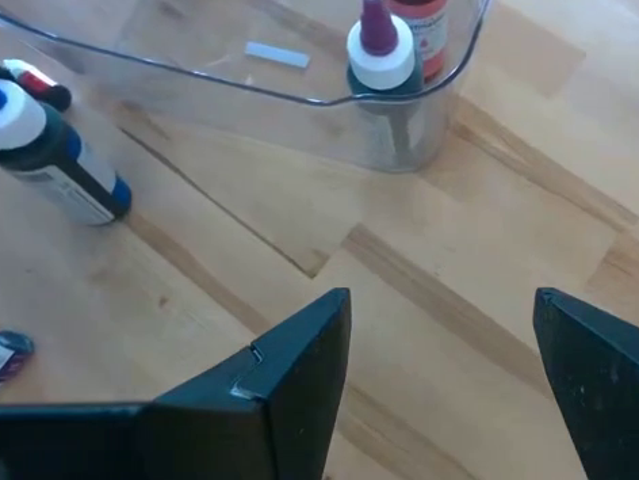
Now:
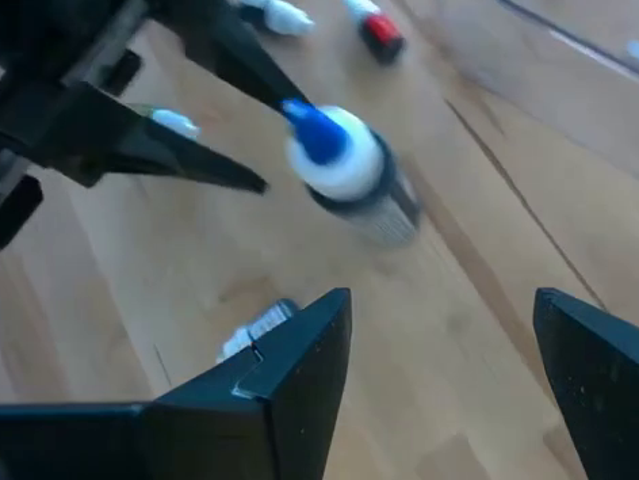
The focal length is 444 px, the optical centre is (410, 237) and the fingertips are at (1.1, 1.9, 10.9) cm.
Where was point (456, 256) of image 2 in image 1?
[152, 246]
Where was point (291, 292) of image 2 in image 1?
[12, 321]
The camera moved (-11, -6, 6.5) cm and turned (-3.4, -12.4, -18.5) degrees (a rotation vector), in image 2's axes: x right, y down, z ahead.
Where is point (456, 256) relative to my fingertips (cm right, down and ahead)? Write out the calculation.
Match in image 1: (152, 246)
Lens distortion: small
Without the rotation = (152, 246) rotated by (3.4, 12.4, 18.5) degrees = (279, 160)
Shift in x = 279 - 456 = -177 px
Pixels from centre = 279 - 410 = -131 px
Depth = (focal length · move right - pixels from centre · move ahead) / shift = (444 · (-11) - (-131) · 6.5) / (-177) = (-4884 - (-851.5)) / (-177) = -4032.5 / (-177) = 22.8 cm
Right of the camera = (x - centre x) · depth / focal length = (456 - 410) · 22.8 / 444 = 2.4 cm
Down from the camera = (y - centre y) · depth / focal length = (256 - 237) · 22.8 / 444 = 1.0 cm
From the fingertips = (right, down, depth) - fingertips = (2.4, 1.0, 22.8) - (1.1, 1.9, 10.9) = (1.3, -0.9, 11.9) cm
Would the fingertips close on that exact spot? no
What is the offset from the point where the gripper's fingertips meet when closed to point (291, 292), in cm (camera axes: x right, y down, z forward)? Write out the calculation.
Match in image 1: (12, 321)
Lens distortion: small
Without the rotation = (12, 321) rotated by (3.4, 12.4, 18.5) degrees = (157, 187)
Shift in x = 157 - 291 = -134 px
Pixels from centre = 157 - 410 = -253 px
Depth = (focal length · move right - pixels from centre · move ahead) / shift = (444 · (-11) - (-253) · 6.5) / (-134) = (-4884 - (-1644.5)) / (-134) = -3239.5 / (-134) = 24.2 cm
Right of the camera = (x - centre x) · depth / focal length = (291 - 410) · 24.2 / 444 = -6.5 cm
Down from the camera = (y - centre y) · depth / focal length = (292 - 237) · 24.2 / 444 = 3.0 cm
From the fingertips = (right, down, depth) - fingertips = (-6.5, 3.0, 24.2) - (1.1, 1.9, 10.9) = (-7.6, 1.1, 13.3) cm
Would the fingertips close on that exact spot? no
